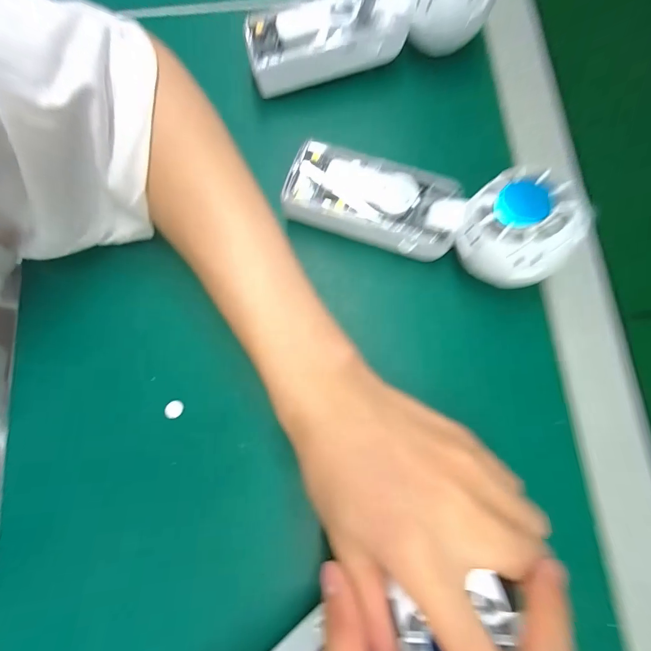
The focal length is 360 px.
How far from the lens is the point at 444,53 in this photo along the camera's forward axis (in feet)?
0.89

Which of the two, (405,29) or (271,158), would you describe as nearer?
(405,29)

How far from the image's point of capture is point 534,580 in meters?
0.15

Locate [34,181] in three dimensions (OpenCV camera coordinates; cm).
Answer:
(-14.5, -7.2, 17.9)

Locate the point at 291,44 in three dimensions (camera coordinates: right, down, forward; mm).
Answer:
(-23, -187, 240)

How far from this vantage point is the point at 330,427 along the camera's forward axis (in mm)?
176

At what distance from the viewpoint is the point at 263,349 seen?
188 millimetres

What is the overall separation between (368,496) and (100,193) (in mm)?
207

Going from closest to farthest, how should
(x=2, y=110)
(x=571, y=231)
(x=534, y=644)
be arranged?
(x=534, y=644) < (x=2, y=110) < (x=571, y=231)

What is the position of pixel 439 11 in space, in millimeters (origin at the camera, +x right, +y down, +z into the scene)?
(76, -209, 240)

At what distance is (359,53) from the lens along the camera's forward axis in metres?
0.25

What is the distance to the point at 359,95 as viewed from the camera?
284 mm

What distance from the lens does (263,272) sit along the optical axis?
198 millimetres

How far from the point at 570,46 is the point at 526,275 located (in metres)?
0.65

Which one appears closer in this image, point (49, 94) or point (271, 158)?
point (49, 94)

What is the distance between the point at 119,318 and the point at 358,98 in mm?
247

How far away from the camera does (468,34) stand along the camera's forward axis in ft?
0.84

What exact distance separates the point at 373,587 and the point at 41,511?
224mm

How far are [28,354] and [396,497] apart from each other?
0.26 metres

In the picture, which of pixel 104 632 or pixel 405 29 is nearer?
pixel 104 632

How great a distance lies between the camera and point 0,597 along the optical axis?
0.22 m

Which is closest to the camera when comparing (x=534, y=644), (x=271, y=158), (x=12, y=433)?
(x=534, y=644)

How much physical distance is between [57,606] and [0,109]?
275 mm
